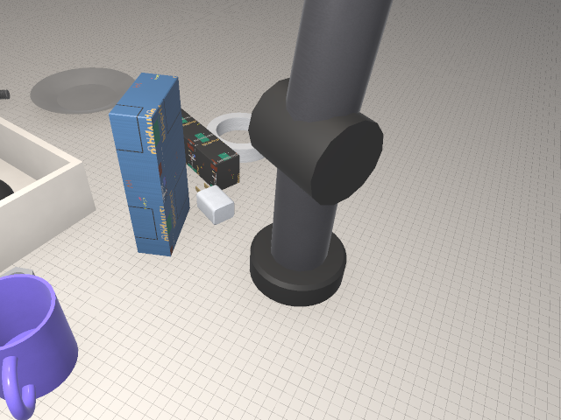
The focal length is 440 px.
Tell me the distance between the camera and the mug at pixel (36, 351). Round it. 14 inches
When you look at this picture and think about how far things are from the camera, which would you say is nearer, the plate at pixel (81, 90) or the box at pixel (152, 161)? The box
How far do you reckon the plug at pixel (215, 204) is from the box at pixel (152, 161)? Round it. 5 inches
What's the camera depth reading for the plug at pixel (215, 204)? Round it. 21 inches
Which object has the greater depth, the point at (348, 92) or the point at (287, 180)? The point at (287, 180)
